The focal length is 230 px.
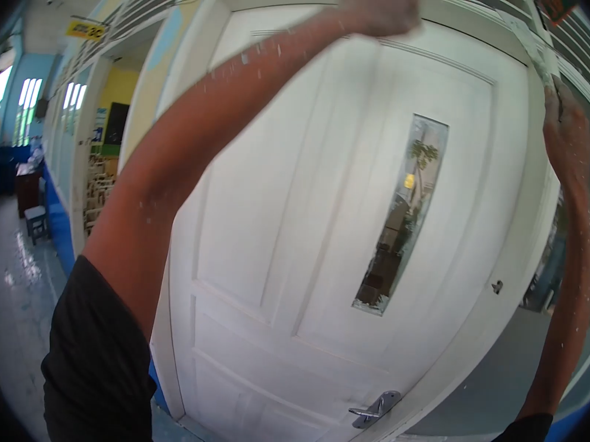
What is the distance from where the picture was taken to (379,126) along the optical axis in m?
0.379

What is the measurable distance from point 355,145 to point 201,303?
0.615 metres

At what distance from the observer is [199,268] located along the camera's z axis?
60.8cm

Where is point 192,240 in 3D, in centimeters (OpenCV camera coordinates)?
(-29.2, 5.7, 59.7)

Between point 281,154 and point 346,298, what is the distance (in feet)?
1.088

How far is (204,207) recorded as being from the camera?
0.564 metres

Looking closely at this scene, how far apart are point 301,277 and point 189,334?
548 millimetres

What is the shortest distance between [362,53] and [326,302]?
54.4 cm

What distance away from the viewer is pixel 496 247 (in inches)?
12.41

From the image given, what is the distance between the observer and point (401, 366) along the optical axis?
16.32 inches

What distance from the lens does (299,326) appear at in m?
0.507

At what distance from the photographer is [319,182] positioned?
1.432 ft

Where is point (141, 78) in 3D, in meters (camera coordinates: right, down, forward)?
(-0.490, -0.443, 0.483)

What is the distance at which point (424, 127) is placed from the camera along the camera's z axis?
349mm

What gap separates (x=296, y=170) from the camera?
450mm

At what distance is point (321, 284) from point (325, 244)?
9.0cm

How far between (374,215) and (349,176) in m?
0.089

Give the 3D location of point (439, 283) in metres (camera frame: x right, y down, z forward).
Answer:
(0.288, 0.128, 0.376)
